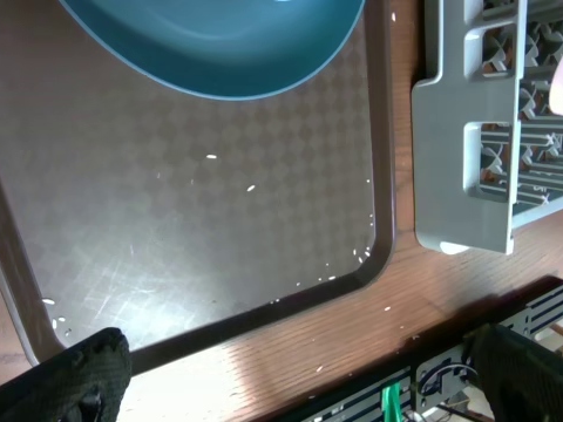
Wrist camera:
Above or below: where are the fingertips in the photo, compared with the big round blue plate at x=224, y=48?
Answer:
below
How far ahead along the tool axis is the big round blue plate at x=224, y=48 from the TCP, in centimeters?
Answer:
21.4
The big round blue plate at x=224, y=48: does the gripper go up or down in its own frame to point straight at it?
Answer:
up
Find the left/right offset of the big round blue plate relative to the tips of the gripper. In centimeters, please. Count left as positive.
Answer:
5.2
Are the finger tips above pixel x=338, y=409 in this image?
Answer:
yes
